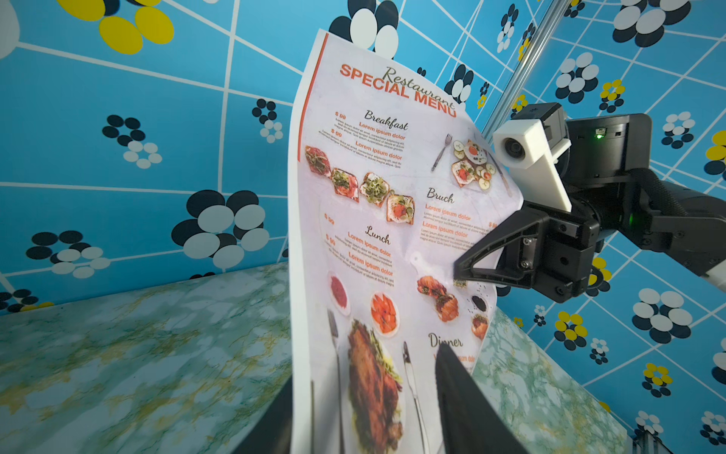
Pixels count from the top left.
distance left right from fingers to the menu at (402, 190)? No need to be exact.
right 0.02 meters

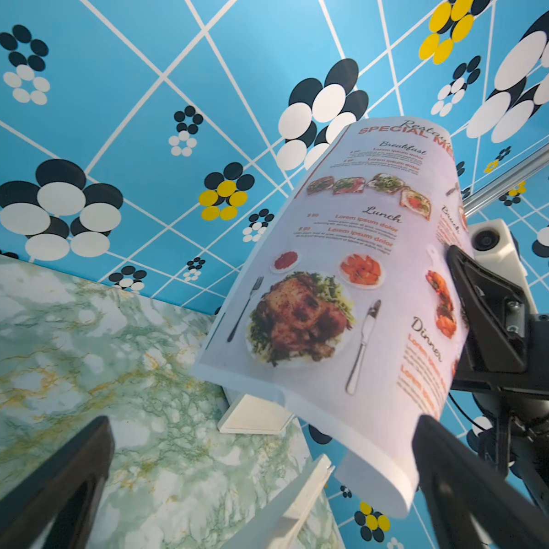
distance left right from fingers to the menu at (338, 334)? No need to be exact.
right 0.04 meters

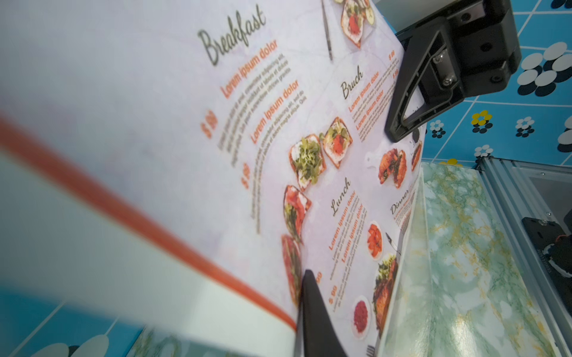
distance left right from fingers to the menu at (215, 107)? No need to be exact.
left 0.03 meters

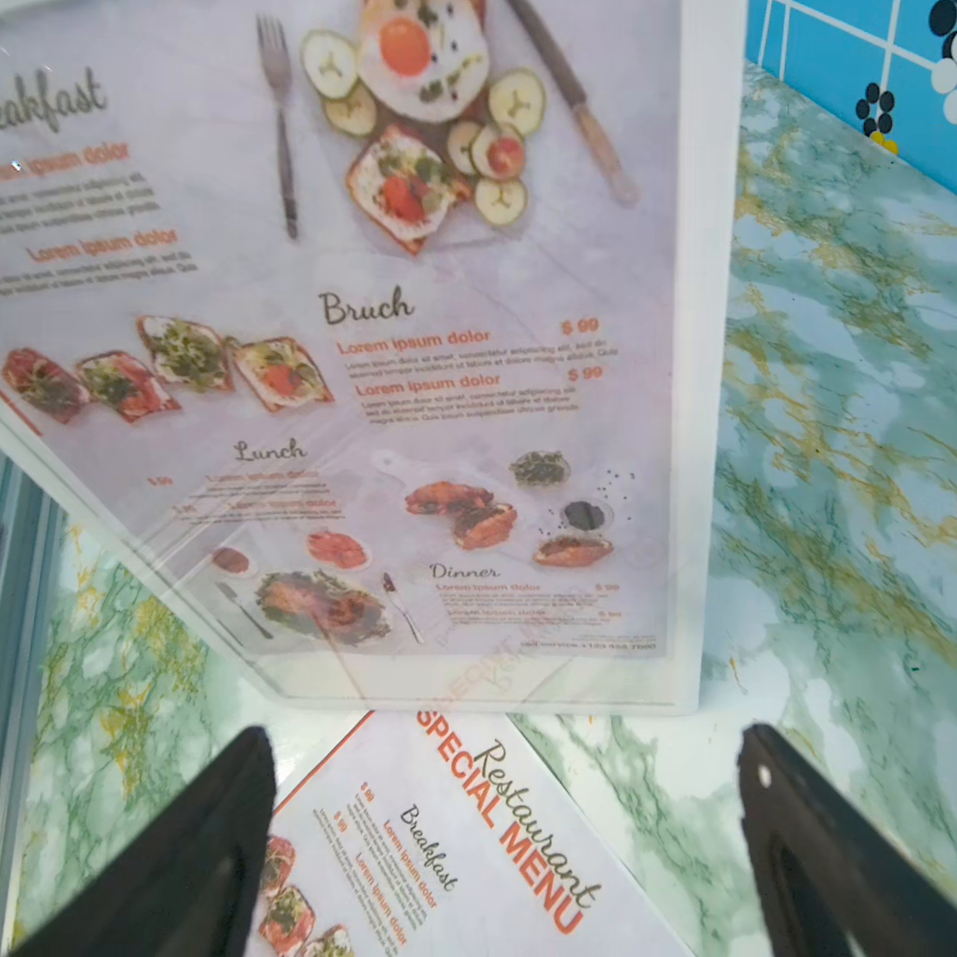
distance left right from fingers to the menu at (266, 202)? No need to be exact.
left 0.05 meters

